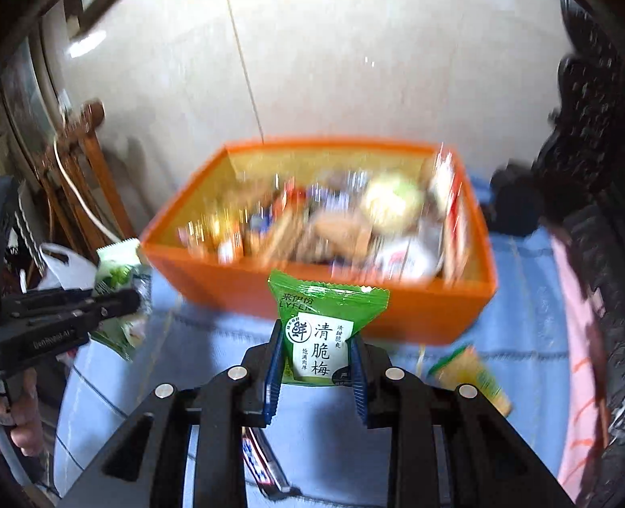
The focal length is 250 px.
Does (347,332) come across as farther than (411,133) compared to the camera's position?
No

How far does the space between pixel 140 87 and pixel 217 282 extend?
18.63 inches

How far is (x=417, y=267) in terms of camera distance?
19.1cm

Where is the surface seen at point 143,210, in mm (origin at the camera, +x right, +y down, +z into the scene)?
(-553, -148, 669)

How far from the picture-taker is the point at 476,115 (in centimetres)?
26.0

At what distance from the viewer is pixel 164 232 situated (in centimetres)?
25.2

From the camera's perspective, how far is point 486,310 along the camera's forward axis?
23.4 centimetres

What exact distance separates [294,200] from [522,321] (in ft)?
1.04

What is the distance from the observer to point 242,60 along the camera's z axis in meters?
0.28

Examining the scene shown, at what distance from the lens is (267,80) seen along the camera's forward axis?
310 mm

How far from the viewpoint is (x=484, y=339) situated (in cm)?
21.5

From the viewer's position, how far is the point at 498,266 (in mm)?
267

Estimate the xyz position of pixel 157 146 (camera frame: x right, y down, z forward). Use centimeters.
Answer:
(-35.8, -25.3, 45.3)

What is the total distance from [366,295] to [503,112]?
36.8 cm

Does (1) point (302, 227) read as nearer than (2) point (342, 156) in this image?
Yes

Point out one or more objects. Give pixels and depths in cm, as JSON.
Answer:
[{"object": "darker green plum packet", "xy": [322, 332], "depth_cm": 9.8}, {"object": "orange rectangular box", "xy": [396, 316], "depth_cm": 18.3}]

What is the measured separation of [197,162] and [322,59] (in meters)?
0.34

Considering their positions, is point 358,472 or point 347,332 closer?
point 347,332
